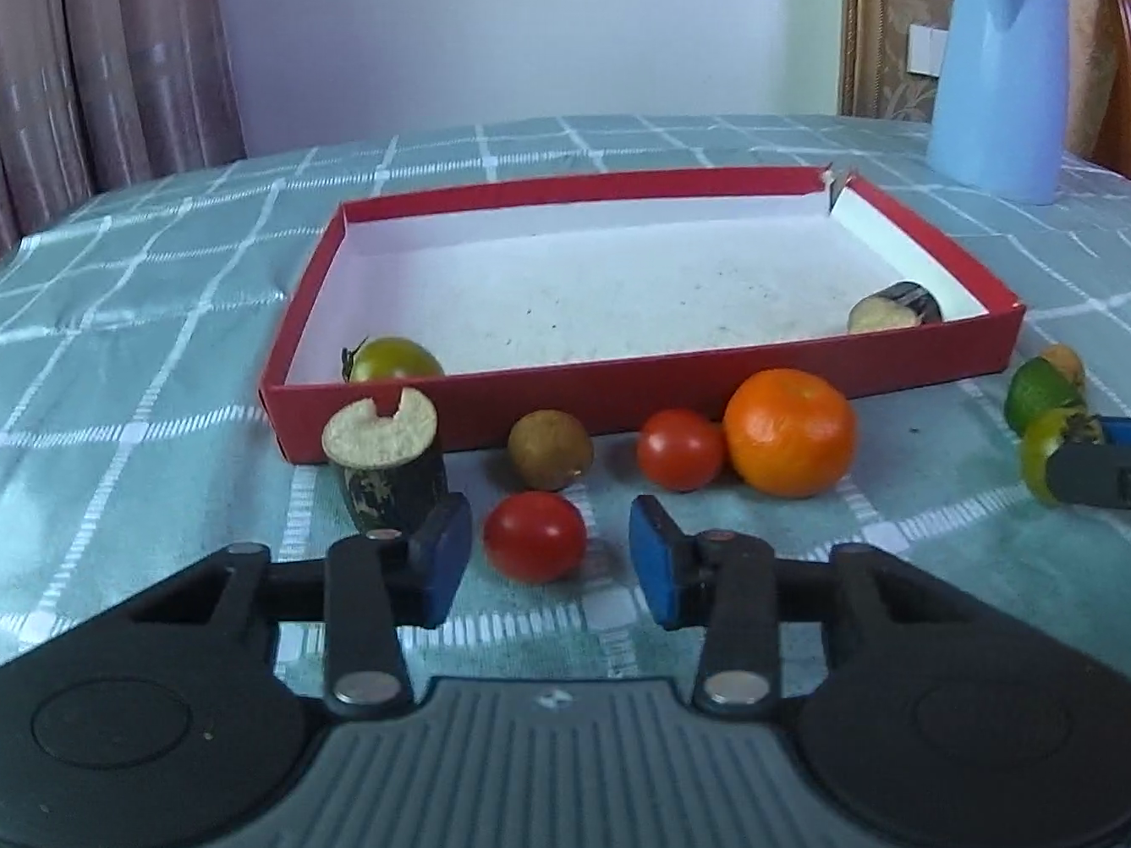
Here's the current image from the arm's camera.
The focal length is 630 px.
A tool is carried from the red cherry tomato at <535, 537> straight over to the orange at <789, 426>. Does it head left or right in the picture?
right
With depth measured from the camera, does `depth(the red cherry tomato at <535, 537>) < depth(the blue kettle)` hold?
yes
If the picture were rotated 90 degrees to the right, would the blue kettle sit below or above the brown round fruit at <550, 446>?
below
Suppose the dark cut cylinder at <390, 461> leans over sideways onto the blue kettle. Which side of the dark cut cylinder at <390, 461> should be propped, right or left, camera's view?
right
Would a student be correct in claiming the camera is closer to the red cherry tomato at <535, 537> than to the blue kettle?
yes
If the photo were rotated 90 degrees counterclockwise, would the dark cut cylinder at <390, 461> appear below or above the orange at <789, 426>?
below
